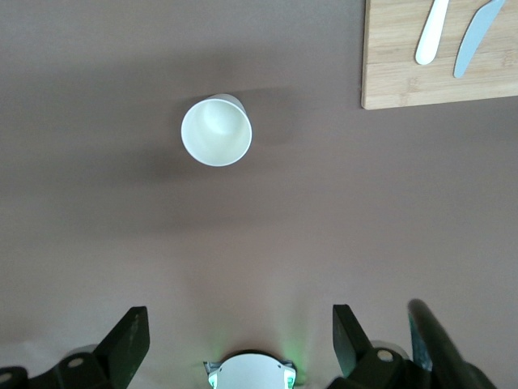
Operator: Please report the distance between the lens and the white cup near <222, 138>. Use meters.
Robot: 0.372 m.
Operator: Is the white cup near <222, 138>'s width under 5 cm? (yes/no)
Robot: No.
